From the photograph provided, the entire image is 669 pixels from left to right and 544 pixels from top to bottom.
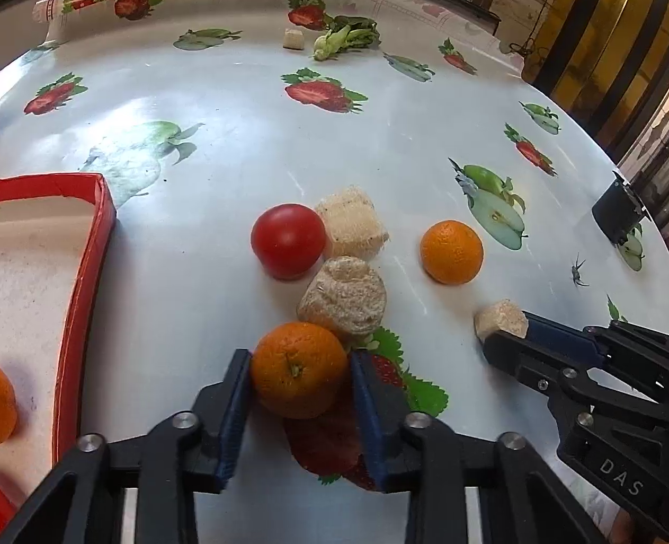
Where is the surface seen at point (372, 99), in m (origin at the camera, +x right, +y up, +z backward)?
(0.039, 0.163, -0.278)

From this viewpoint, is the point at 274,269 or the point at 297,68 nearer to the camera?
the point at 274,269

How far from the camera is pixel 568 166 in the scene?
0.36m

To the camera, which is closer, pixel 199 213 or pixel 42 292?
pixel 42 292

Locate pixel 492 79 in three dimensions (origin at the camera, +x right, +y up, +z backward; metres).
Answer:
(0.301, 0.349, -0.475)

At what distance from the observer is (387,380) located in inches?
5.41

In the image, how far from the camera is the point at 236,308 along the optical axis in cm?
13.7

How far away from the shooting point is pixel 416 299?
0.541ft

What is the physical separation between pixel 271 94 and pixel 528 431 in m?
0.30

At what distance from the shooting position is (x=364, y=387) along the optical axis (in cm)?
9.7

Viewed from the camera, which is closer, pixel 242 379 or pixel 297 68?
pixel 242 379

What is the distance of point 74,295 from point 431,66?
51.1 centimetres

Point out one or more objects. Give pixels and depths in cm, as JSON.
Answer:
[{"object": "pale squarish loofah block", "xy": [351, 223], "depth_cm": 14.7}, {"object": "worktop", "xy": [238, 102], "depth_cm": 22.6}, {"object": "red tomato", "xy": [288, 240], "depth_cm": 13.4}, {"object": "red-rimmed tray", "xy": [85, 266], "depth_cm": 9.8}, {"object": "round tan loofah chunk", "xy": [344, 300], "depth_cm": 12.3}, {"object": "mandarin orange", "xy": [301, 369], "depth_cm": 10.2}]

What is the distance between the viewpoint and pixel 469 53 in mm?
481

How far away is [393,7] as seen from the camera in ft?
1.31

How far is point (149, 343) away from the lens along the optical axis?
4.64 inches

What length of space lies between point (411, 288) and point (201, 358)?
10.8 centimetres

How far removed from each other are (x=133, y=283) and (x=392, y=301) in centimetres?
12.5
